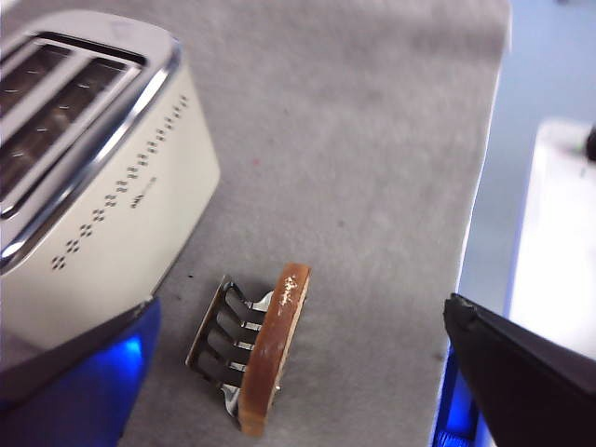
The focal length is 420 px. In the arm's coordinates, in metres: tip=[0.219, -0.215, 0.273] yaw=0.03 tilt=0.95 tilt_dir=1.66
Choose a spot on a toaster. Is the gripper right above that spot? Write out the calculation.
Toaster: pixel (110, 169)
Spot straight below the gripper: (333, 433)
Offset right in the picture: about -0.143 m
Offset up in the picture: about 0.145 m
Picture right, in the arm's axes = (cos(yaw), sin(yaw)) = (cos(0.03), sin(0.03)) = (1.000, 0.030)
Picture up, in the arm's axes = (-sin(yaw), cos(yaw)) = (-0.030, 1.000)
Move = offset right * picture right + offset up * picture up = -0.143 * (1.000, 0.030) + 0.145 * (-0.030, 1.000) = (-0.147, 0.141) m
New position = tip + move = (0.219, -0.215) + (-0.147, 0.141) = (0.072, -0.074) m
Length of the move = sqrt((-0.147)^2 + 0.141^2) = 0.204 m
Lined up (within 0.02 m)? 0.204 >= 0.02, so no
